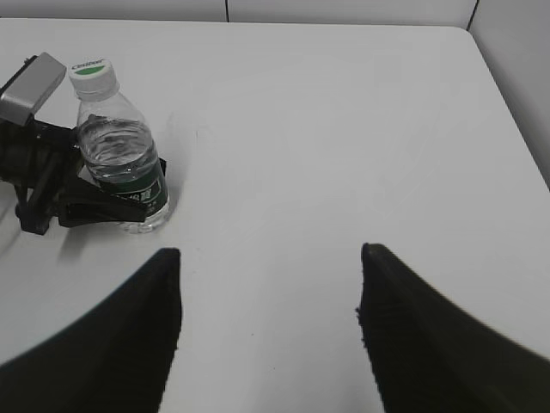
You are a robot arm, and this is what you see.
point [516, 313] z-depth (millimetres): 364
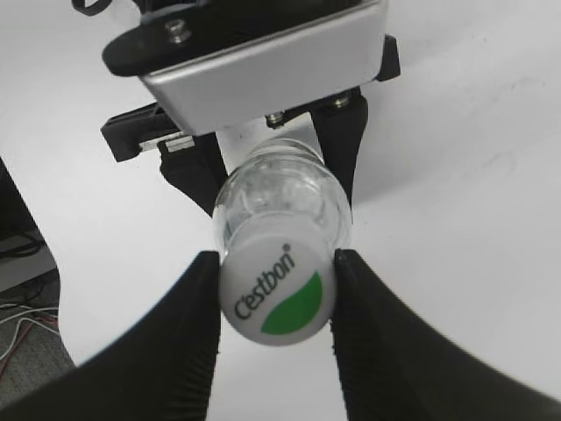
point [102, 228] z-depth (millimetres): 290
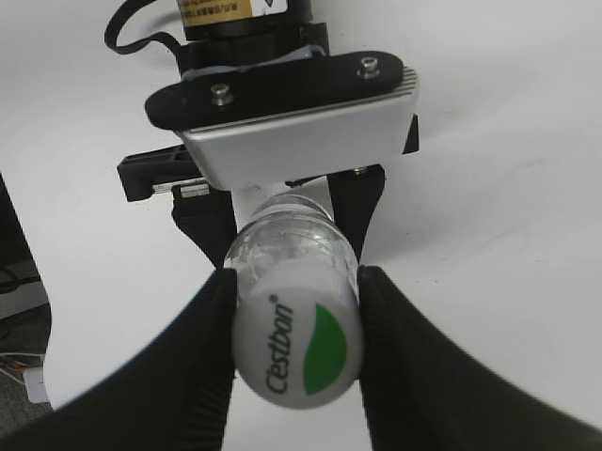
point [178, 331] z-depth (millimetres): 87
